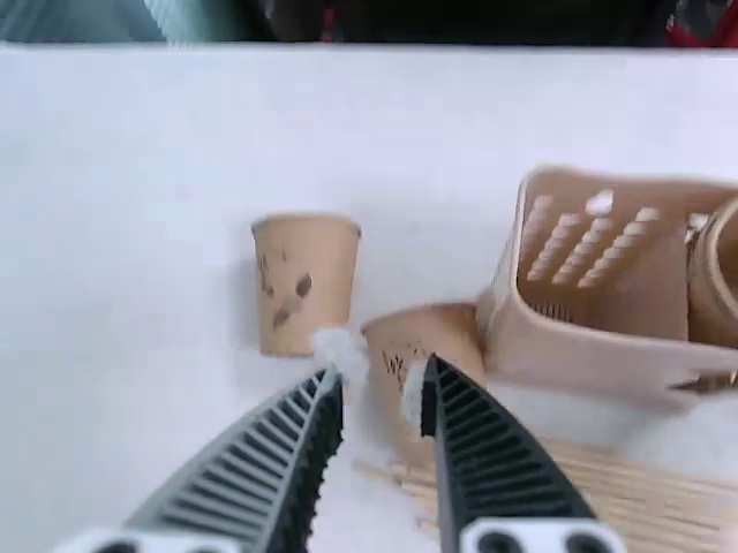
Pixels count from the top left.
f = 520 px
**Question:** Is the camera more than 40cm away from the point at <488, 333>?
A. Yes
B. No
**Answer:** B

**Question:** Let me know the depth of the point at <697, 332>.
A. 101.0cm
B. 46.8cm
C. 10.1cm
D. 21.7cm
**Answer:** D

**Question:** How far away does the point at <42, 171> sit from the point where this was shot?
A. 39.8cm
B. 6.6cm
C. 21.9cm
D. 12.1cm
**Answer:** A

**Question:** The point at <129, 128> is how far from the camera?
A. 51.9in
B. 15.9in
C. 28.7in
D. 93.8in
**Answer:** B

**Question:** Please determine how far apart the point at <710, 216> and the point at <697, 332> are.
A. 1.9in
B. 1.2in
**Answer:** A

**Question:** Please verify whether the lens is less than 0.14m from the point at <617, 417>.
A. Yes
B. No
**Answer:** B

